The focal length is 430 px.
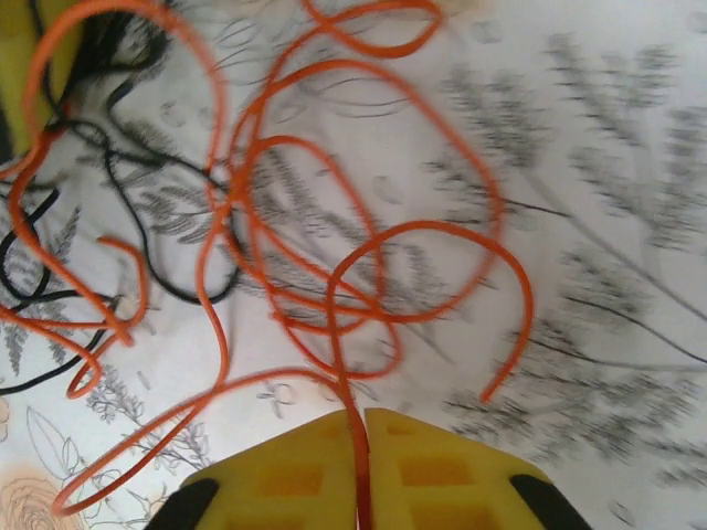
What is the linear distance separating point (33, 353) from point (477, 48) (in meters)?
0.151

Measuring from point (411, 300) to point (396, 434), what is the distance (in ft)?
0.101

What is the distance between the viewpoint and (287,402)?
0.363 feet

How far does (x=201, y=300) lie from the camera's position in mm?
111

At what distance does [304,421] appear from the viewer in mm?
110

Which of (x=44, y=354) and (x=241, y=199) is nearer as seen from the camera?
(x=241, y=199)

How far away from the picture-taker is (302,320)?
106 millimetres

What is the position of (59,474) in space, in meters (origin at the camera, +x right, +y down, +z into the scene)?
(-0.096, 0.067, 0.137)

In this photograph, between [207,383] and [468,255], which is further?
[207,383]

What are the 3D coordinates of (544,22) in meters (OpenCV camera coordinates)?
(0.036, -0.047, 0.082)

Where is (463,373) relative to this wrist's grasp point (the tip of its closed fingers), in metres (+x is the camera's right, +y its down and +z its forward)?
(0.023, -0.011, 0.004)

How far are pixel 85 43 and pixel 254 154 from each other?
5.6 cm

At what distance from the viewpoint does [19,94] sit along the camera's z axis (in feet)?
0.284

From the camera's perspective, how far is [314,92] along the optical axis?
9.7 cm

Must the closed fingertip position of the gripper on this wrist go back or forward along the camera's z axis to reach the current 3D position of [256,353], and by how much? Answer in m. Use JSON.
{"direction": "forward", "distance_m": 0.018}

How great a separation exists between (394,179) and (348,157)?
0.038ft

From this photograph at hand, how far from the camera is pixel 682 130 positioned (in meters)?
0.079

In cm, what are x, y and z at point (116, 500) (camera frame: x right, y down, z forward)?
(-7.4, 7.3, 13.2)

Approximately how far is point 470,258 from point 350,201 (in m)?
0.029

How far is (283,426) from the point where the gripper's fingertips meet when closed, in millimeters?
29

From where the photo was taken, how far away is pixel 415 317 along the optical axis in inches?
3.87

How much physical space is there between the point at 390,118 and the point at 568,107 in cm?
3.5

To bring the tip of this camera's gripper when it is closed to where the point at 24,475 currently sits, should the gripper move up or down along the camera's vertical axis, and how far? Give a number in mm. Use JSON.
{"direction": "down", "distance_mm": 34}

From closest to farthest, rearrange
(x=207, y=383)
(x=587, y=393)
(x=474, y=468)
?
(x=474, y=468) → (x=587, y=393) → (x=207, y=383)

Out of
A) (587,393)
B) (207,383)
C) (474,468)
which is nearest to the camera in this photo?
(474,468)

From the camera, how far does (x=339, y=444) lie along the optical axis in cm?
7.4

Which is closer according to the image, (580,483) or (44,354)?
(580,483)
